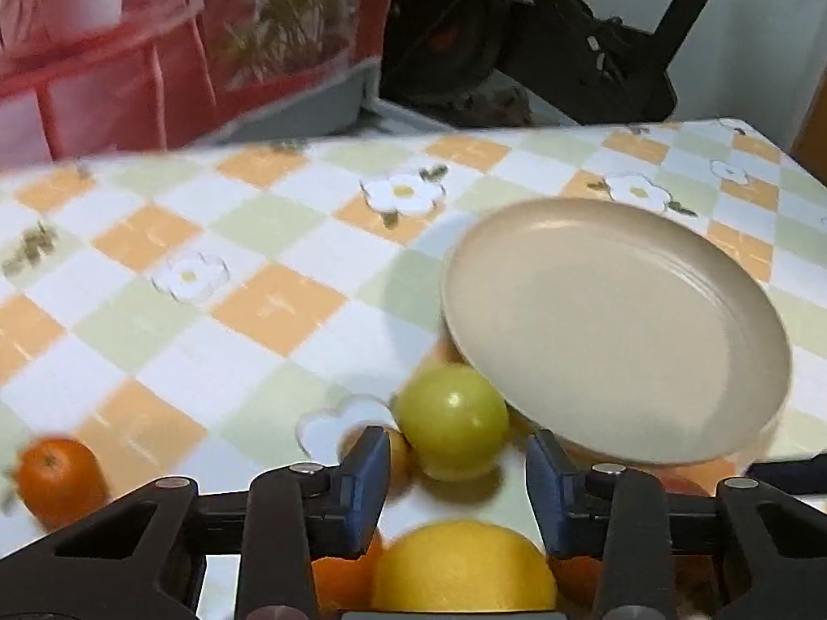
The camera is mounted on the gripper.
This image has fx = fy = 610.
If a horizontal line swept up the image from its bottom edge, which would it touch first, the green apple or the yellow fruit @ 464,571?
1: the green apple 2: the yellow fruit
2
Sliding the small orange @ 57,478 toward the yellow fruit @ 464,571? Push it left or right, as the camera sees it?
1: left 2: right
2
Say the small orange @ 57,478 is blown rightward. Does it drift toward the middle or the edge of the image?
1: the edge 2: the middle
2
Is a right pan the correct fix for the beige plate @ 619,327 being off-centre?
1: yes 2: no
1
